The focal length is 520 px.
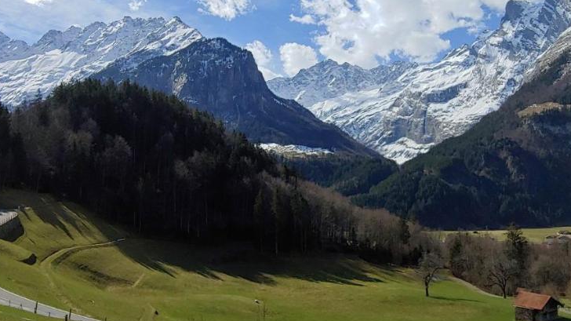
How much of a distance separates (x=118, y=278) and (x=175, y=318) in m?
19.8

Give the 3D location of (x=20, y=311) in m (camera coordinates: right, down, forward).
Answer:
(-20.33, 11.47, 40.38)

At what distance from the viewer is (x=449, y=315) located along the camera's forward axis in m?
80.9

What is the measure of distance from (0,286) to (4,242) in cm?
2000

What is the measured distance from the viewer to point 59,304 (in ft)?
172

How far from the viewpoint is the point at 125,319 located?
55183 mm

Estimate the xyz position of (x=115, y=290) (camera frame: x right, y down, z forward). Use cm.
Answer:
(-2377, 1812, 7359)

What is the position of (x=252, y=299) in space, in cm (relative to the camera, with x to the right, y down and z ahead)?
(-504, 2096, 7968)

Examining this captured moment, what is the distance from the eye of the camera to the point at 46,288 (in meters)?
57.5

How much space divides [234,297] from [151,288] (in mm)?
12468

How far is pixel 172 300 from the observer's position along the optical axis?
71.2 meters

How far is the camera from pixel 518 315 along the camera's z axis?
79827mm

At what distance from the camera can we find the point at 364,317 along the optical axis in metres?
76.2

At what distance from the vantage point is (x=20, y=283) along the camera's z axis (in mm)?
55399

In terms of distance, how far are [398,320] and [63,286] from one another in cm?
4562

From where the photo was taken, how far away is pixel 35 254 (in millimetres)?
73119
